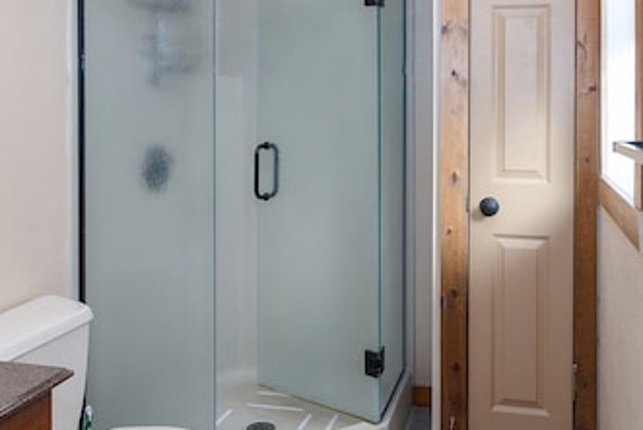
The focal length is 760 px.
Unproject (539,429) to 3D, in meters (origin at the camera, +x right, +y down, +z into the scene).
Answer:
(0.78, 0.76, 2.83)

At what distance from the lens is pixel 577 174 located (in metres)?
2.67

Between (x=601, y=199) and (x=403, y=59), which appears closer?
(x=601, y=199)

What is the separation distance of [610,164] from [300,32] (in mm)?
1338

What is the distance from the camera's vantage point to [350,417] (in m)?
2.99

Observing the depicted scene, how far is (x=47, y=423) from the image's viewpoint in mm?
1392

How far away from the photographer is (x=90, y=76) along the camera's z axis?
243 centimetres

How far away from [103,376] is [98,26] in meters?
1.14

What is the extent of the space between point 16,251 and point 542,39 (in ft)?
6.13

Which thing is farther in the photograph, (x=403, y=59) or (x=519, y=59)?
(x=403, y=59)

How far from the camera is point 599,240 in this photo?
2626 mm

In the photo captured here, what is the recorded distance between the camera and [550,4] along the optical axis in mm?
2652

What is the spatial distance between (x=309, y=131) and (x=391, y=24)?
0.55 meters

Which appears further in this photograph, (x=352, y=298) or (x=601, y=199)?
(x=352, y=298)

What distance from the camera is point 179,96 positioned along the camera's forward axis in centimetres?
260

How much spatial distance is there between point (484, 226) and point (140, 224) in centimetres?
122

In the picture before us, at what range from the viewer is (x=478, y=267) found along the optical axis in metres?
2.80

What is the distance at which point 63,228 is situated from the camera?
2.39 metres

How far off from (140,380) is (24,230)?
698mm

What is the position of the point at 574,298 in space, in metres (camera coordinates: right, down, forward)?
(0.88, 0.29, 2.74)

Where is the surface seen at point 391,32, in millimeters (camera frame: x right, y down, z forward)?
(283, -743, 3071)
